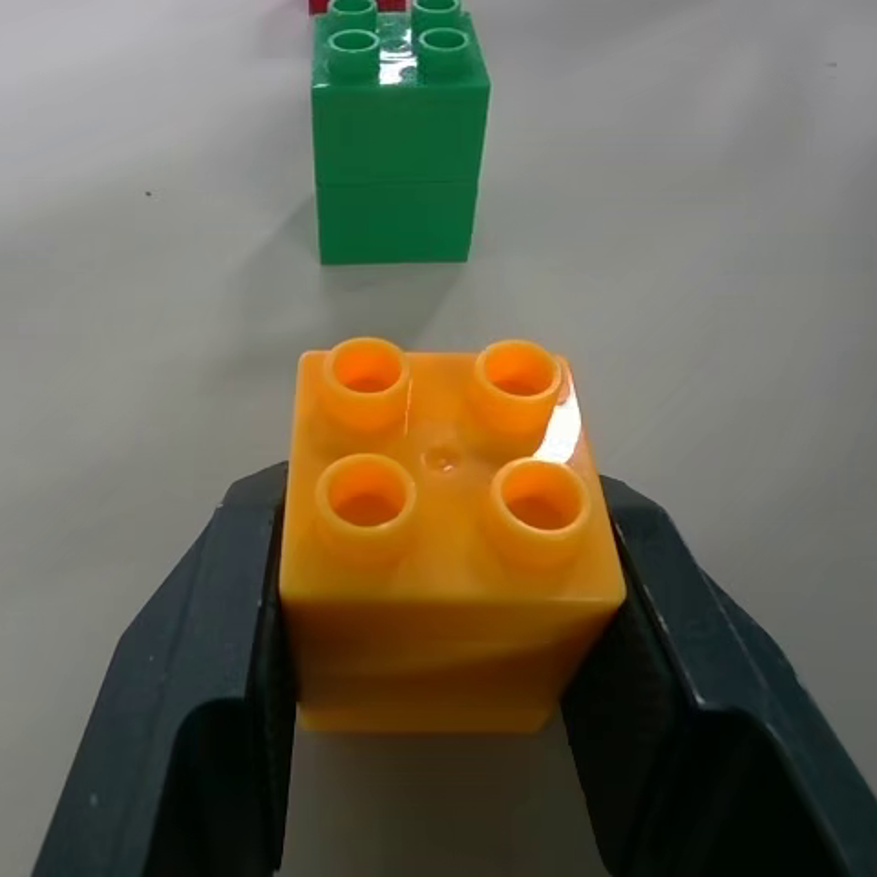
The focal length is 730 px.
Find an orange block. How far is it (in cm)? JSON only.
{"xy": [452, 583], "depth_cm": 6.7}
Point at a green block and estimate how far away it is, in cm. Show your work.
Position in the image: (391, 220)
Edge pixels: (319, 225), (473, 220)
Size in the image = sqrt((473 - 319)**2 + (225 - 220)**2) = 154 px
Actual size ~ 3.2 cm
Depth = focal length * actual size / size in the image = 730 * 3.2 / 154 = 15.2 cm
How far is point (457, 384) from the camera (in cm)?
8.3
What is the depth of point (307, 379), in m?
0.083
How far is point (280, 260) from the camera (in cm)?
16.3
